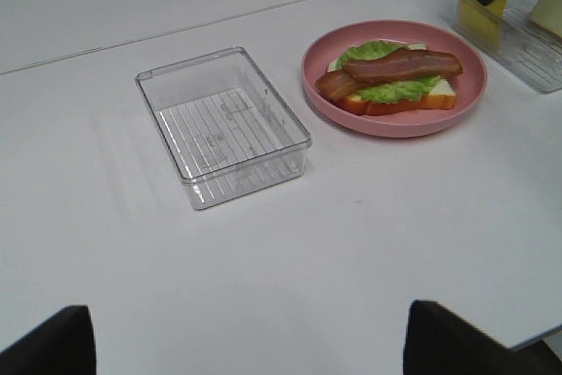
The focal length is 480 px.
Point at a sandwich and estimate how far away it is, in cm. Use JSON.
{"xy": [381, 77], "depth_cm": 54.3}
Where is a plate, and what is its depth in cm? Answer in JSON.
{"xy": [418, 123], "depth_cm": 50.1}
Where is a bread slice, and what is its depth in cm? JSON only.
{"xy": [441, 97], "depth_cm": 53.4}
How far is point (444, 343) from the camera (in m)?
0.10
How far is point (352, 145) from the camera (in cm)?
52.4
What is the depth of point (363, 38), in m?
0.63
